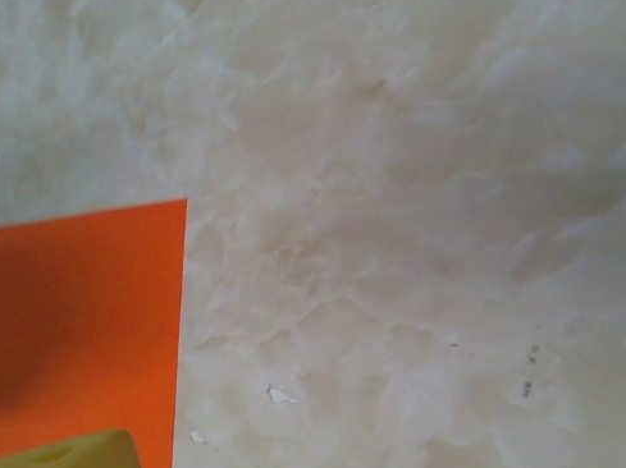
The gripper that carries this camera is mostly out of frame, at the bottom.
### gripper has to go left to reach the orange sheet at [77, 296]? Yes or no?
Yes

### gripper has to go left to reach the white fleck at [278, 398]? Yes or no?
Yes

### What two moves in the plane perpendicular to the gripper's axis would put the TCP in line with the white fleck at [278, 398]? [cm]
4.9 centimeters left and 8.7 centimeters down

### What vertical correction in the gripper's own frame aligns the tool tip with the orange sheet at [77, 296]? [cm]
7.4 centimeters down

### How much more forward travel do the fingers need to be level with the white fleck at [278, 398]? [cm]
Approx. 11.8 centimeters

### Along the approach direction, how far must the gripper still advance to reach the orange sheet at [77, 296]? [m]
Approx. 0.194 meters

